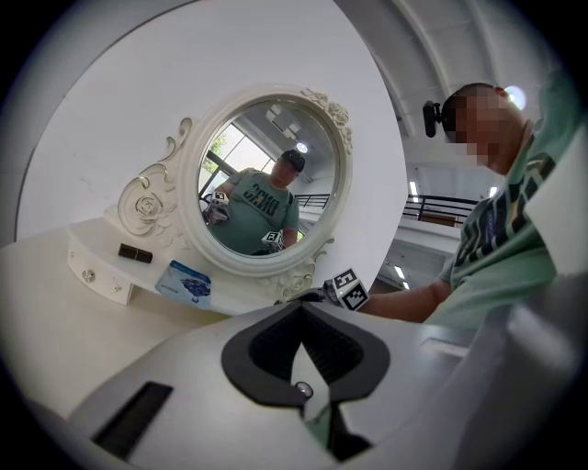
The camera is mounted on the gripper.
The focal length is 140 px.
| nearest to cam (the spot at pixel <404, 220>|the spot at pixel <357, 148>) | The spot at pixel <357, 148> |
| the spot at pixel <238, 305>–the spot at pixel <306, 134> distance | 24 inches |
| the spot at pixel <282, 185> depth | 18 inches |
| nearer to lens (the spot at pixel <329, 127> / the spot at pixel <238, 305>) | The spot at pixel <238, 305> |
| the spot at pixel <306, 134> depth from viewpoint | 18 inches |
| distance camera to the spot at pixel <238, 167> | 15 inches |
